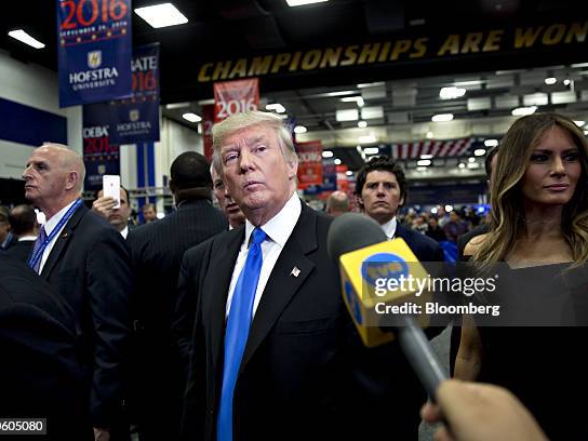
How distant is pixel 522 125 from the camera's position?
1.69 m

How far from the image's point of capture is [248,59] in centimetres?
887

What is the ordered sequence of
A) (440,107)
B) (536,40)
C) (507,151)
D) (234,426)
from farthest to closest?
(440,107) → (536,40) → (507,151) → (234,426)

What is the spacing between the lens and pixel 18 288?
4.14ft

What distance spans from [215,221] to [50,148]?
3.42 feet

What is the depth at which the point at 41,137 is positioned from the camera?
36.5 feet

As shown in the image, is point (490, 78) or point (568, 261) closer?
point (568, 261)

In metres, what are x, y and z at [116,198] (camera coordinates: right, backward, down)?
(-1.28, -3.57, -0.16)

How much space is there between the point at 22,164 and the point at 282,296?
1094 cm

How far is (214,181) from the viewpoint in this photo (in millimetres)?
3025

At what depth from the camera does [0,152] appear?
10.0 m

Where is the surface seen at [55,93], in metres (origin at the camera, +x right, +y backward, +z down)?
(-5.52, -11.50, -2.94)

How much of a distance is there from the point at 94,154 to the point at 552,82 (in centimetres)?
1003

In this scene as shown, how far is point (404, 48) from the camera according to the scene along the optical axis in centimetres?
825

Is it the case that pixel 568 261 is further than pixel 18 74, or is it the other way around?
pixel 18 74

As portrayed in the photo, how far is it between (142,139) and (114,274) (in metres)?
5.09

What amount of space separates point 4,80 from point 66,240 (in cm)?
936

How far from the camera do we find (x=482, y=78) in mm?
11897

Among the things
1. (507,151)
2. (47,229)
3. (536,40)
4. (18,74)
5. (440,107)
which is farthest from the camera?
(440,107)

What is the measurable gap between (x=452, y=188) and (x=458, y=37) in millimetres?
26516

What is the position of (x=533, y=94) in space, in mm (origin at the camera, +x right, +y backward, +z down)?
(6360, -12944, -3344)

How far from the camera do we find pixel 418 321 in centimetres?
68

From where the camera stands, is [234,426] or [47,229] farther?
[47,229]
